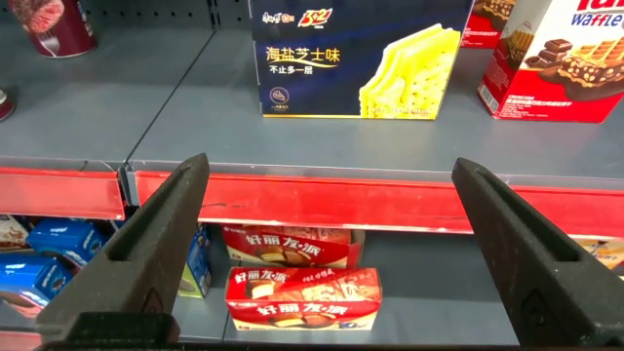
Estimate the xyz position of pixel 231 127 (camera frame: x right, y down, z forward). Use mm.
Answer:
(-73, -44, 289)

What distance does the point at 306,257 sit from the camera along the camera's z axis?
592 millimetres

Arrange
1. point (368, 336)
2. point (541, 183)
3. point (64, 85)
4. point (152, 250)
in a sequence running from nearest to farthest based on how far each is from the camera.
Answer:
point (152, 250) → point (541, 183) → point (64, 85) → point (368, 336)

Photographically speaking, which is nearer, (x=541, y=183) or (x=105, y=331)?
(x=105, y=331)

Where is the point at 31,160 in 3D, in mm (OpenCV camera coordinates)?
(-232, -13, 259)

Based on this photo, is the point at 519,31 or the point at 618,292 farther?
the point at 519,31

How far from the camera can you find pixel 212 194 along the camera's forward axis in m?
0.256

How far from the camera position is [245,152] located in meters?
0.263

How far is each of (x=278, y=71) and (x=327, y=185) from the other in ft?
0.349

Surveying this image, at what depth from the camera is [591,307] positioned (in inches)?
2.51

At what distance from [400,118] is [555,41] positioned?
0.426 feet

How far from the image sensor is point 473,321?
1.922 ft

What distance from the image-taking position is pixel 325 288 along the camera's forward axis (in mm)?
513

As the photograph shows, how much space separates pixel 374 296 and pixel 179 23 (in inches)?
20.12

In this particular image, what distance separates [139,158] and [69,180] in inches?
2.34

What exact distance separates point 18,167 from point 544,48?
17.45 inches

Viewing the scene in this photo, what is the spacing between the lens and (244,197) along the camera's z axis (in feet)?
0.841

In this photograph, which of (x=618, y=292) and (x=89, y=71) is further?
(x=89, y=71)

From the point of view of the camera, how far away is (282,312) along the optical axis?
1.694 ft

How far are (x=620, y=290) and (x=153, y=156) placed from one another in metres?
0.278

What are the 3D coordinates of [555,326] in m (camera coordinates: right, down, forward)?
(0.055, 0.034, 0.070)

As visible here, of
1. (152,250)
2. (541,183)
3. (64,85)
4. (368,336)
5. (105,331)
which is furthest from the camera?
(368,336)

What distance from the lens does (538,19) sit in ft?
0.784
